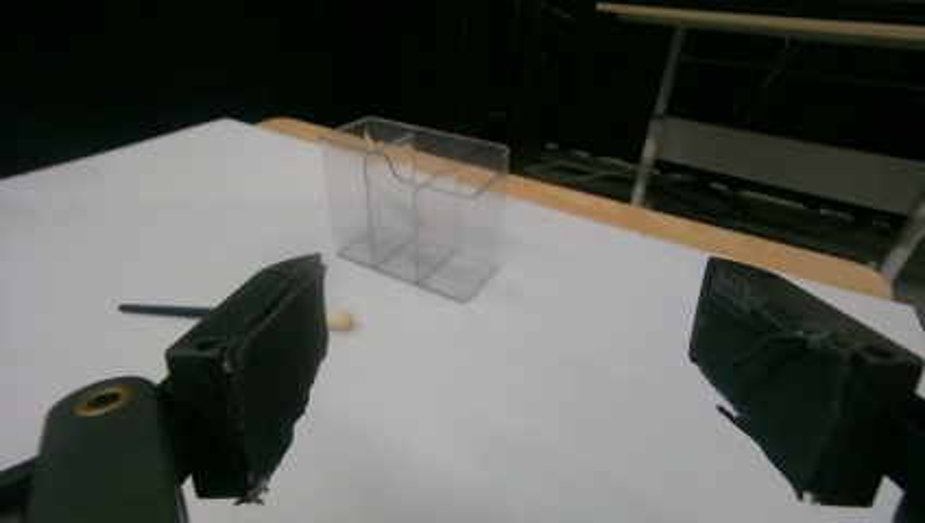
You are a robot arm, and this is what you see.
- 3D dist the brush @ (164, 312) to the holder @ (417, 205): 0.19 meters
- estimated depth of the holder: 0.32 meters
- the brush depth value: 0.33 meters
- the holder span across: 0.13 meters
